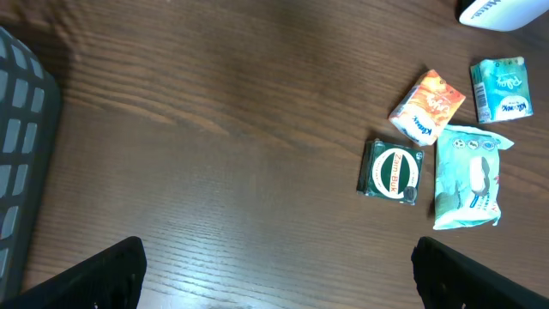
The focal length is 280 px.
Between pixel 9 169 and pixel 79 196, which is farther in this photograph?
pixel 79 196

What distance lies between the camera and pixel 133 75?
30.4 centimetres

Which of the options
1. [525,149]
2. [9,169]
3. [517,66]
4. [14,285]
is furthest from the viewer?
[525,149]

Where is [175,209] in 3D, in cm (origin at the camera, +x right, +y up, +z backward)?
(-11.0, -6.0, -30.2)

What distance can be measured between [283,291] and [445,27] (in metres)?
0.384

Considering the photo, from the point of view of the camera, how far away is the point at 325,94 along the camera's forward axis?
331 mm

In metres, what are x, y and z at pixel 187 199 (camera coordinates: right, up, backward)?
(-0.098, -0.049, -0.304)

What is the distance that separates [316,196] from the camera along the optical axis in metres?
0.324

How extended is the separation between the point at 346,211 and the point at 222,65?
222mm

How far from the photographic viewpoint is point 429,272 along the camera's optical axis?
0.086m

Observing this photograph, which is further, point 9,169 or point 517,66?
point 517,66

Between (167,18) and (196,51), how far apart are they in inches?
1.92

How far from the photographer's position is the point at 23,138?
0.231m

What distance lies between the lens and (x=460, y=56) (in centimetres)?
35.8

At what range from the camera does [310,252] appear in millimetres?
319

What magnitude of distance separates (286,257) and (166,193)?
150 mm

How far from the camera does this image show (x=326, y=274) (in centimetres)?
32.1
